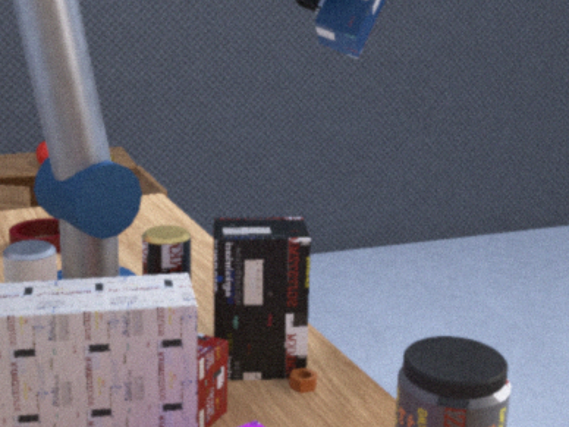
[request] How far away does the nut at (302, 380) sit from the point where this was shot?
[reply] 92.3 cm
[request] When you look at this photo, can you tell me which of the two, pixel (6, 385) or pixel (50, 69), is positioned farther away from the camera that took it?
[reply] pixel (50, 69)
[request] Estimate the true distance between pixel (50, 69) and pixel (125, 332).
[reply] 42.8 cm
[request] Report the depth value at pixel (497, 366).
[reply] 71.5 cm
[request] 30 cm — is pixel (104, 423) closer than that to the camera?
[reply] no
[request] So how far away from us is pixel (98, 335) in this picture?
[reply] 64.1 cm
